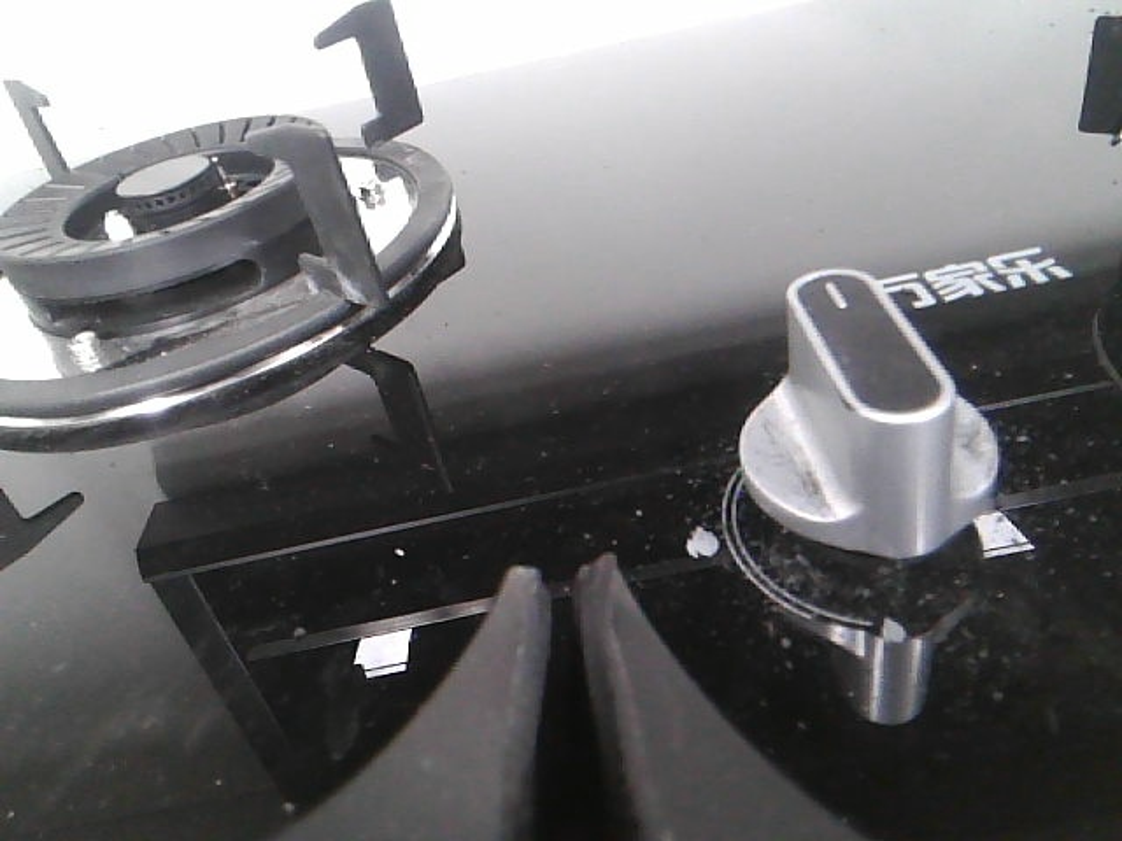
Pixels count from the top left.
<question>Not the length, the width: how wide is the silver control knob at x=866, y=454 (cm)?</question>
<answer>That'd be about 3.9 centimetres.</answer>
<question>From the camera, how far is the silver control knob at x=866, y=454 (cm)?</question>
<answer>It's about 13.0 centimetres away.</answer>
